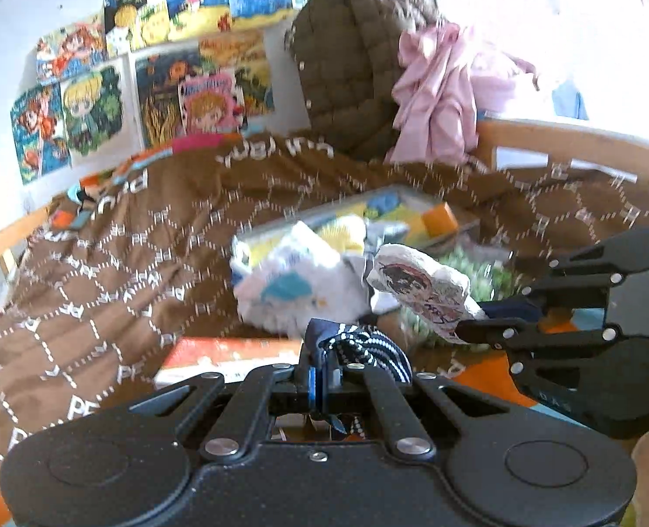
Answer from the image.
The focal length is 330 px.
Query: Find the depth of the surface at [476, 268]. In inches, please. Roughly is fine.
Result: 13 in
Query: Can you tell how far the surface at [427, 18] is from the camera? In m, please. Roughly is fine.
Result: 0.82 m
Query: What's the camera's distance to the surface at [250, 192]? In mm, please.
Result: 697 mm
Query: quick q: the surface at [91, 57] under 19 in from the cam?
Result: no
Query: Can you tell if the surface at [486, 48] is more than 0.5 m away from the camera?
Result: yes
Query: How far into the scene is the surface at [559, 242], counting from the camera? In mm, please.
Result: 349 mm
